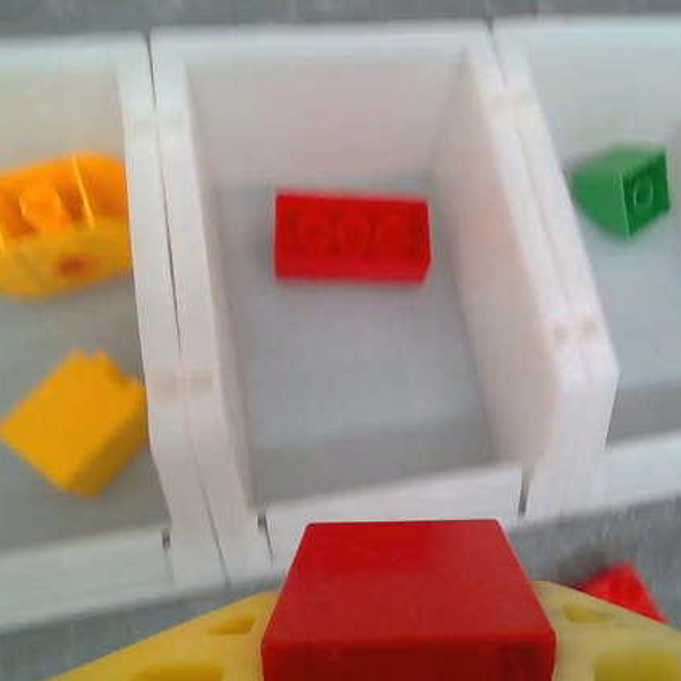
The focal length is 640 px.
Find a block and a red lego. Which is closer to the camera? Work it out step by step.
Block: pixel (81, 425), depth ≈ 21.5 cm
Red lego: pixel (409, 639), depth ≈ 6.4 cm
Depths: 6.4 < 21.5
Closer to the camera: red lego
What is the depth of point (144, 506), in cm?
24.0
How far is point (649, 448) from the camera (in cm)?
23.0
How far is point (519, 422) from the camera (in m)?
0.24
